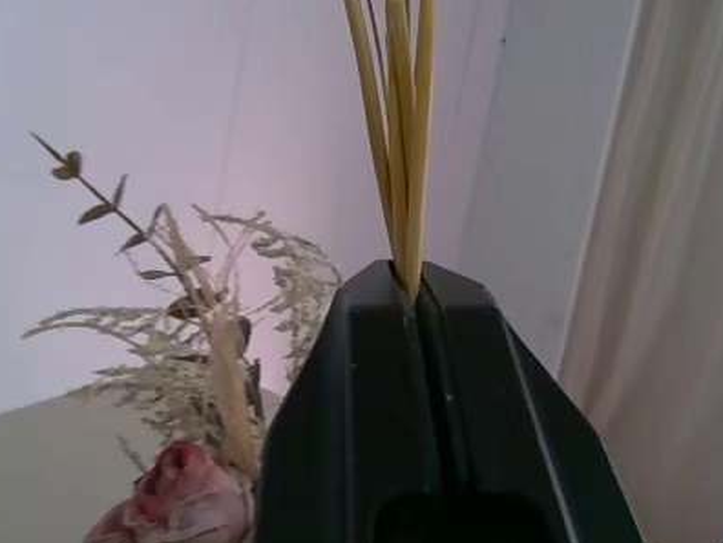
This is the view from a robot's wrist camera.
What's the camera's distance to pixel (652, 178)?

1439 millimeters

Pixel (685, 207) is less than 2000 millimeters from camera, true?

Yes

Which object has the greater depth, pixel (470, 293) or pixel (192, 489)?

Pixel (192, 489)

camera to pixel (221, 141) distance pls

918 millimeters

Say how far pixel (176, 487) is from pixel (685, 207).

1405 millimeters

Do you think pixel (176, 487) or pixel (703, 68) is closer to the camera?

Pixel (176, 487)

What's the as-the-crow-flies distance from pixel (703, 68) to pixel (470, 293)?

1498 millimeters

